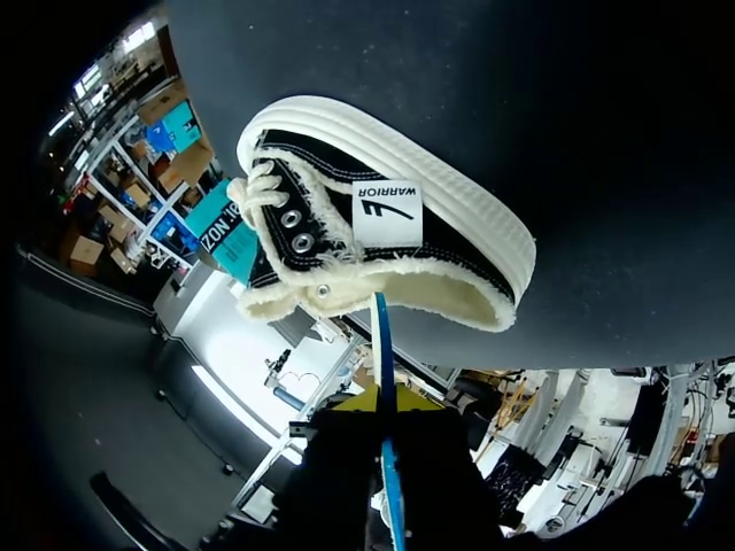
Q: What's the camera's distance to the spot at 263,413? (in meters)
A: 2.92 metres, roughly.
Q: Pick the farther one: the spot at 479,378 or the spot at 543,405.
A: The spot at 479,378 is the more distant one.
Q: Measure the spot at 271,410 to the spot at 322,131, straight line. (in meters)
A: Around 3.72 metres, point to point.
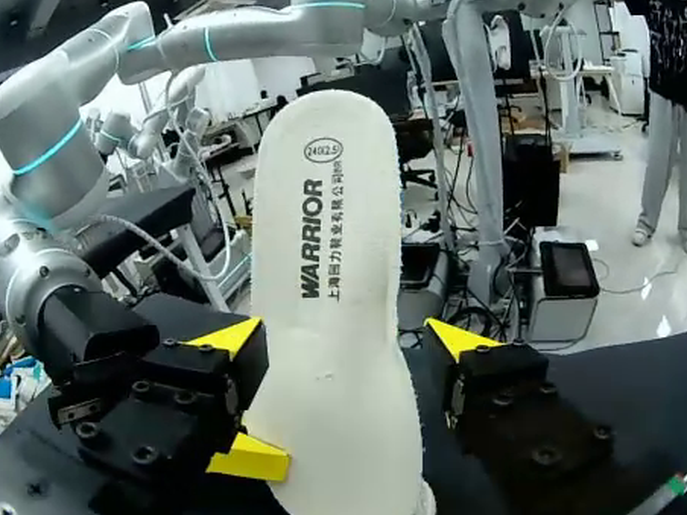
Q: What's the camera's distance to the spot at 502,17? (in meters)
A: 0.65 metres, roughly.
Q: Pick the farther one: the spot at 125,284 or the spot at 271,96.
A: The spot at 271,96 is the more distant one.
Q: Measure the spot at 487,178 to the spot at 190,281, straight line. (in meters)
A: Around 1.62 metres, point to point.
